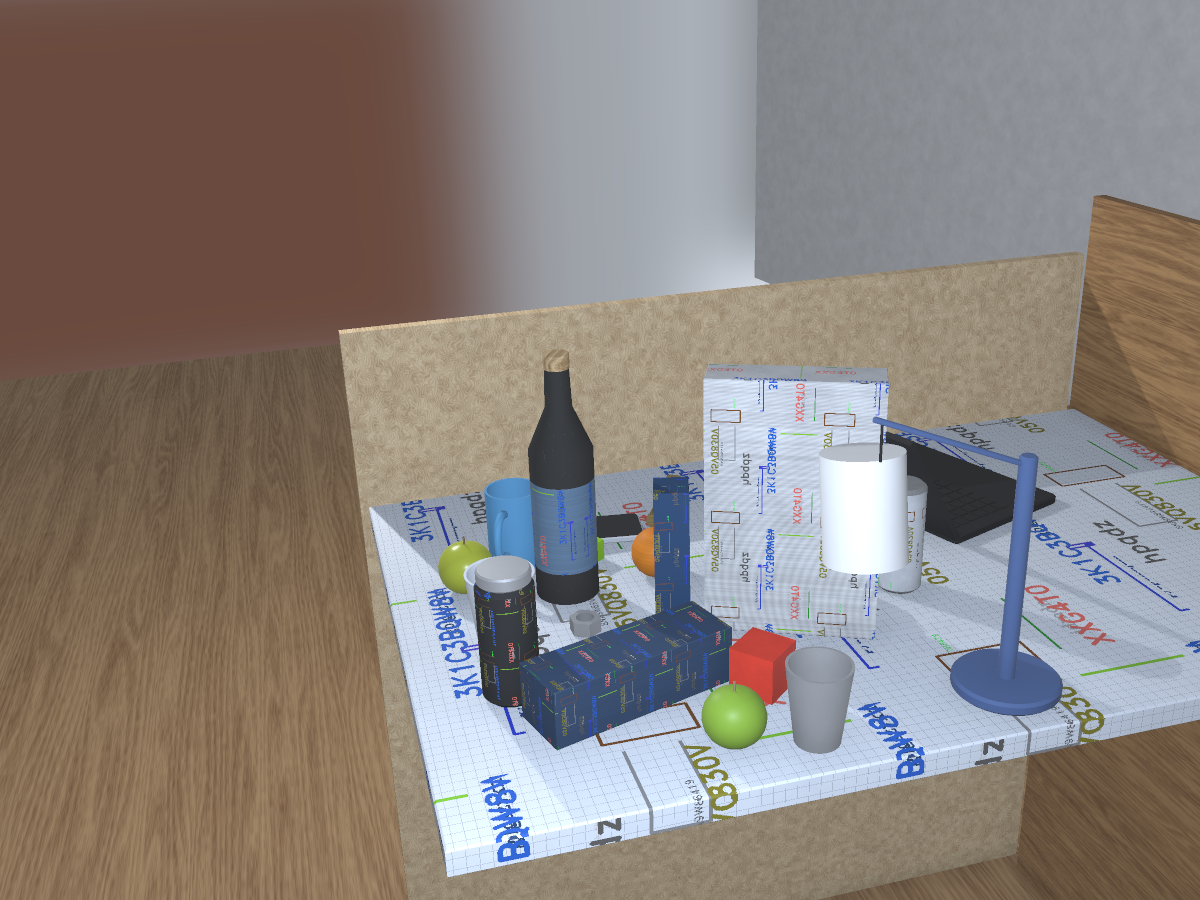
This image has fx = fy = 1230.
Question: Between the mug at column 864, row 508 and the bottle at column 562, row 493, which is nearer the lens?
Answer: the mug

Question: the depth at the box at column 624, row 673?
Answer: 1.21 metres

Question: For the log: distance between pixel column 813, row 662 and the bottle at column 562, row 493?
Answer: 0.36 metres

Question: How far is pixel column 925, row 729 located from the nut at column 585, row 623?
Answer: 0.39 metres

